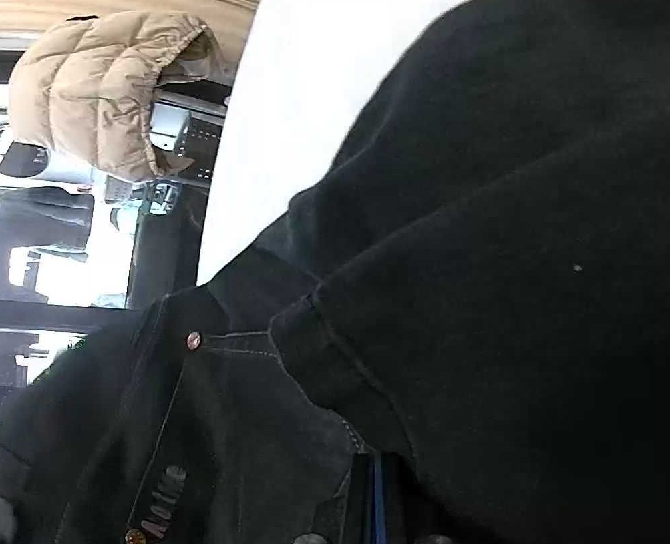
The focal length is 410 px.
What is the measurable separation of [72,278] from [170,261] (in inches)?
53.26

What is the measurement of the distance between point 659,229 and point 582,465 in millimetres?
49

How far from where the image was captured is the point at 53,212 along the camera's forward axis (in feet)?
6.484

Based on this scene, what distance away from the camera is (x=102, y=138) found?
0.980 metres

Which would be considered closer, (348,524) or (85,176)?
(348,524)

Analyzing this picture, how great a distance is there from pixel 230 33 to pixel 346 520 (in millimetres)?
1606

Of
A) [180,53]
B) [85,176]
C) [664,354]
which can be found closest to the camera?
[664,354]

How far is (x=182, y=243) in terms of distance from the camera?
4.885ft

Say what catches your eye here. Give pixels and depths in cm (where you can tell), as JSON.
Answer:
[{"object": "tan puffer jacket", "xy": [108, 91], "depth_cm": 92.8}, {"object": "pants", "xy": [576, 296]}]

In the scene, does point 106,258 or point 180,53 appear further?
point 106,258

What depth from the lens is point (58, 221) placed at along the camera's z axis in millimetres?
2028

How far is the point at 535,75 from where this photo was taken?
8.9 cm

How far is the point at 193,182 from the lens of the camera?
143.7cm

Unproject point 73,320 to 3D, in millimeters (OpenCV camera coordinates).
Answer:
(-853, 113, 1137)

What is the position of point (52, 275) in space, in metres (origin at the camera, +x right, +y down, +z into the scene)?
(-1.815, -0.077, 2.202)

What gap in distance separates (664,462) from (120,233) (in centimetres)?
265.9

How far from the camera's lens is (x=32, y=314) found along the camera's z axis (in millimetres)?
1070

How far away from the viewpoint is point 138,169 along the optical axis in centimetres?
110.4
